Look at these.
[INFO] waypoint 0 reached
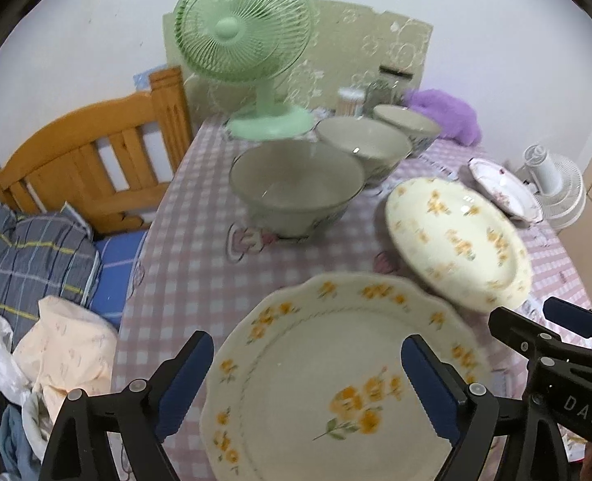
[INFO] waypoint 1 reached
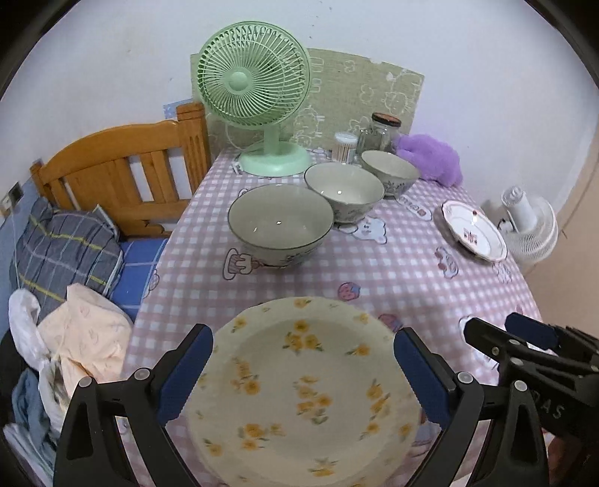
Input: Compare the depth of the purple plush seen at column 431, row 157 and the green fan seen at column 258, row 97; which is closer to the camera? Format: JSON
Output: {"value": "green fan"}
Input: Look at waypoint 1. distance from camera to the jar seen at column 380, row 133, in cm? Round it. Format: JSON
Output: {"value_cm": 45}
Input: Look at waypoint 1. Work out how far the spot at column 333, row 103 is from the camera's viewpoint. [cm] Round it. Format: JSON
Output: {"value_cm": 48}
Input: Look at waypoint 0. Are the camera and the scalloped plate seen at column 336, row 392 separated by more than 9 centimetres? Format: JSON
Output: {"value": true}
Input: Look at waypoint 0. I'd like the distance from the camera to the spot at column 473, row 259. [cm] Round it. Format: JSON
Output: {"value_cm": 25}
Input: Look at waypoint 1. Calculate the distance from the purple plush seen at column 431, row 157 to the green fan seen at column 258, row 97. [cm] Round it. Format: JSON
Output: {"value_cm": 45}
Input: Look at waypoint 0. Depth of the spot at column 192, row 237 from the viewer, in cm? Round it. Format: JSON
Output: {"value_cm": 27}
